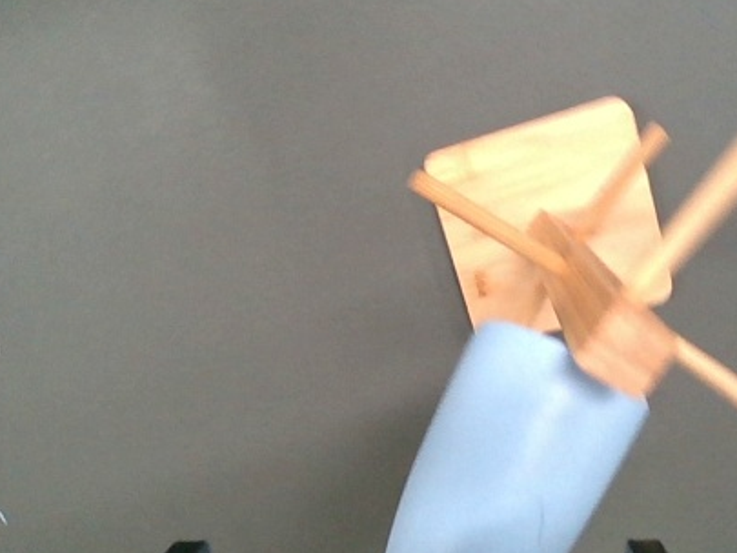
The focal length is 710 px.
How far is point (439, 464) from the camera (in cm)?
26.0
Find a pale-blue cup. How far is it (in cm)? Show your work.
Position in the image: (528, 441)
Edges: (426, 437), (583, 528)
Apparent size = sqrt((583 - 426)^2 + (528 - 437)^2) = 181 px
Actual size: about 6.7 cm
Depth = focal length * actual size / apparent size = 710 * 6.7 / 181 = 26.3 cm
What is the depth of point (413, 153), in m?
0.541
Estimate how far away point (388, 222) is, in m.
0.555
